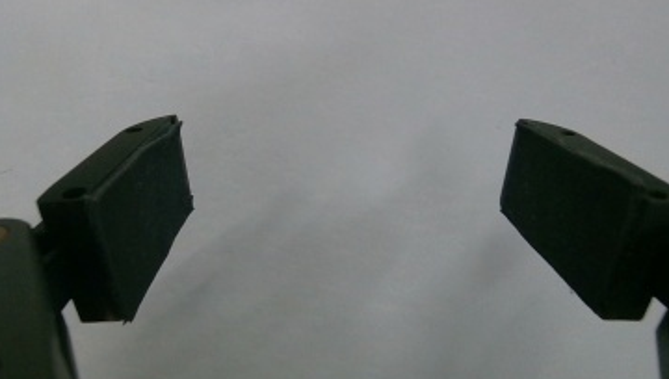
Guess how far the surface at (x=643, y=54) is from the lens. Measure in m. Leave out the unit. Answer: 0.166
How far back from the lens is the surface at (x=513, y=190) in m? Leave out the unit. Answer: 0.098
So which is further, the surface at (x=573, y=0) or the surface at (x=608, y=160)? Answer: surface at (x=573, y=0)
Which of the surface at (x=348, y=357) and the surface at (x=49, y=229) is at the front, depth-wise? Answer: surface at (x=49, y=229)
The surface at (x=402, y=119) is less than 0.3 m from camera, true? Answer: Yes.
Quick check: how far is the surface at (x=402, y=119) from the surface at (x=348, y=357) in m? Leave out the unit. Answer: 0.081
